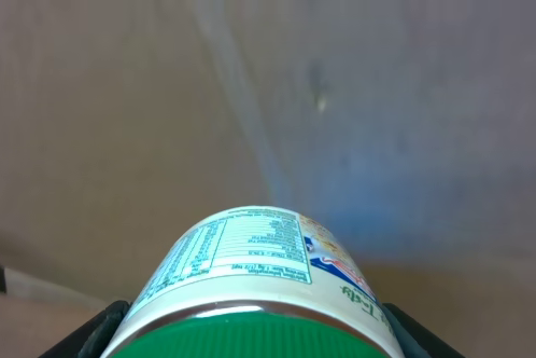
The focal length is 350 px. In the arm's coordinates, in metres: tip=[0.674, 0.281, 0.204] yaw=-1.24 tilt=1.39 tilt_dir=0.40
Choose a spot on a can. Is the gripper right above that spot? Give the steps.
Can: at (259, 269)
Spot straight below the gripper: (256, 320)
Error right in the picture ≈ 0.009 m
Error up in the picture ≈ -0.005 m, ignoring height (the point only appears above the landing spot because of the viewpoint)
Picture right, in the arm's axes = (cos(yaw), sin(yaw)) = (cos(-1.24), sin(-1.24)) = (0.325, -0.946)
Picture up, in the arm's axes = (-sin(yaw), cos(yaw)) = (0.946, 0.325)
Move = error right × picture right + error up × picture up = 0.009 × (0.325, -0.946) + (-0.005) × (0.946, 0.325) = (-0.002, -0.010) m
New position = tip + move = (0.674, 0.281) + (-0.002, -0.010) = (0.672, 0.271) m
Length of the move = √((-0.002)² + (-0.010)²) = 0.010 m
Lined up (within 0.02 m)? 0.010 < 0.02, so yes
